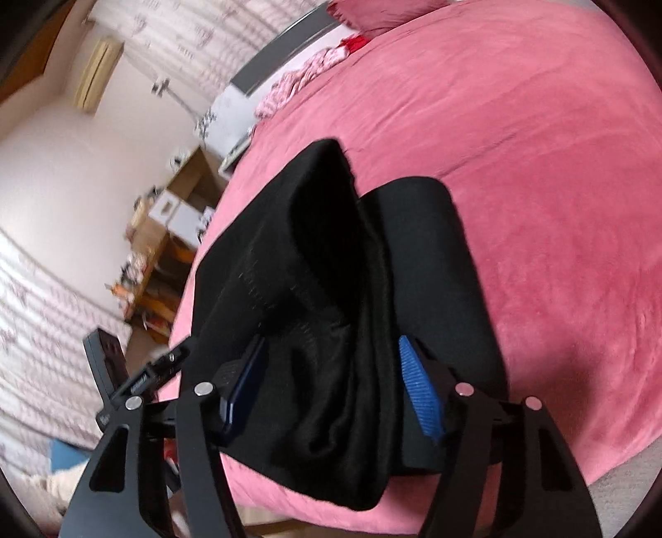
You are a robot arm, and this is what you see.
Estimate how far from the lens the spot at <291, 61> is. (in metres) Roughly 1.261 metres.
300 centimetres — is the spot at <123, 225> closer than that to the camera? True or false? True.
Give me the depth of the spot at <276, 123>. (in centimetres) Roughly 96.5 centimetres.
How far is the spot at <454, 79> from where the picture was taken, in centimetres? Roughly 28.8 centimetres.
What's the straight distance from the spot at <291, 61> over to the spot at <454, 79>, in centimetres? Roughly 158.3 centimetres.
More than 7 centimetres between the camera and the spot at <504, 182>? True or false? True.
